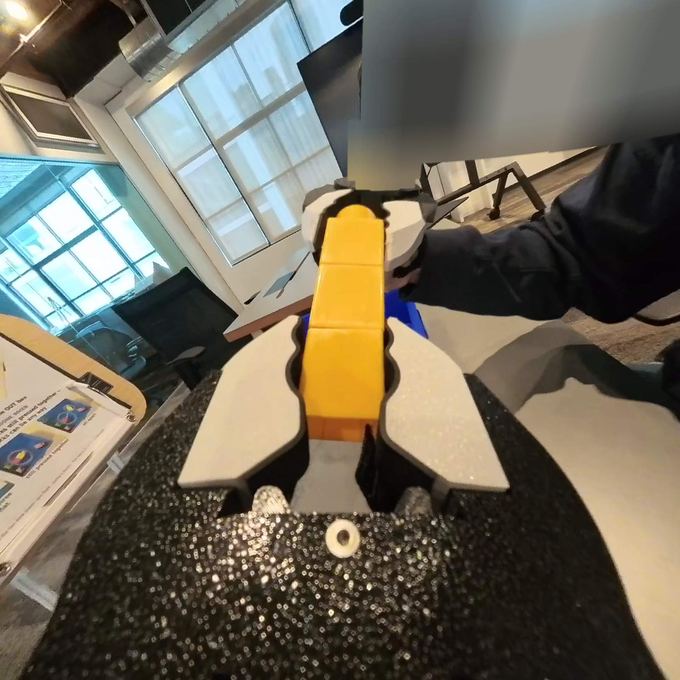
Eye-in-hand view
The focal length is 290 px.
### Which is closer to where the photo was taken from, the dark monitor panel located at (327, 95) or the black office chair located at (176, 316)?
the black office chair

### Checking: how far is the silver ventilation duct located at (147, 55) from the spot at (181, 293)? Report lengths in m.
2.78 m

### the camera and the silver ventilation duct located at (147, 55) more than 1.9 m apart?
yes

### Judging by depth only, is the spot at (476, 435) nearer to the viewer than the spot at (181, 293)?
yes

### which of the spot at (221, 138) and the spot at (324, 206) does the camera see from farther away
the spot at (221, 138)

### distance camera the spot at (321, 93)
Report lengths in m.
2.24 m

### Distance of the spot at (663, 509) from the lens? Report lengths in m.
0.21 m

### Between the dark monitor panel located at (327, 95) and the spot at (221, 138), what's the distance? Report lengths in m.
2.08 m

